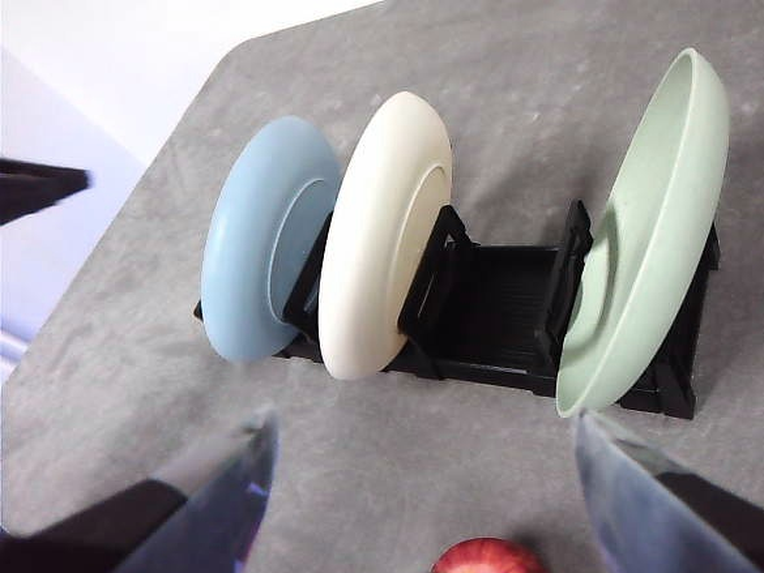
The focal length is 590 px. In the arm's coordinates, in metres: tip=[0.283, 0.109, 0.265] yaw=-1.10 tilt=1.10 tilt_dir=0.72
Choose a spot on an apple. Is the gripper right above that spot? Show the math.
Apple: pixel (500, 571)
Where the gripper would land: below the picture
Error right in the picture ≈ -0.055 m
Error up in the picture ≈ 0.027 m
Picture right, in the arm's axes = (cos(yaw), sin(yaw)) = (cos(-1.10), sin(-1.10)) = (0.454, -0.891)
Picture up, in the arm's axes = (-sin(yaw), cos(yaw)) = (0.891, 0.454)
Move = error right × picture right + error up × picture up = -0.055 × (0.454, -0.891) + 0.027 × (0.891, 0.454) = (-0.001, 0.061) m
Target = tip + move = (0.283, 0.109) + (-0.001, 0.061) = (0.282, 0.170) m
Length of the move = √((-0.001)² + 0.061²) = 0.061 m
Lined up (within 0.02 m)? 0.061 ≥ 0.02, so no
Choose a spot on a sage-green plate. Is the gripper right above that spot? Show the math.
Sage-green plate: pixel (674, 159)
Where the gripper would land: below the picture
Error right in the picture ≈ 0.077 m
Error up in the picture ≈ 0.128 m
Picture right, in the arm's axes = (cos(yaw), sin(yaw)) = (cos(-1.10), sin(-1.10)) = (0.454, -0.891)
Picture up, in the arm's axes = (-sin(yaw), cos(yaw)) = (0.891, 0.454)
Move = error right × picture right + error up × picture up = 0.077 × (0.454, -0.891) + 0.128 × (0.891, 0.454) = (0.149, -0.010) m
Target = tip + move = (0.283, 0.109) + (0.149, -0.010) = (0.432, 0.099) m
Length of the move = √(0.149² + (-0.010)²) = 0.149 m
Lined up (within 0.02 m)? 0.149 ≥ 0.02, so no
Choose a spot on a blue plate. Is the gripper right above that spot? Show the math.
Blue plate: pixel (277, 196)
Where the gripper would land: below the picture
Error right in the picture ≈ -0.155 m
Error up in the picture ≈ 0.251 m
Picture right, in the arm's axes = (cos(yaw), sin(yaw)) = (cos(-1.10), sin(-1.10)) = (0.454, -0.891)
Picture up, in the arm's axes = (-sin(yaw), cos(yaw)) = (0.891, 0.454)
Move = error right × picture right + error up × picture up = -0.155 × (0.454, -0.891) + 0.251 × (0.891, 0.454) = (0.153, 0.252) m
Target = tip + move = (0.283, 0.109) + (0.153, 0.252) = (0.436, 0.361) m
Length of the move = √(0.153² + 0.252²) = 0.295 m
Lined up (within 0.02 m)? 0.295 ≥ 0.02, so no
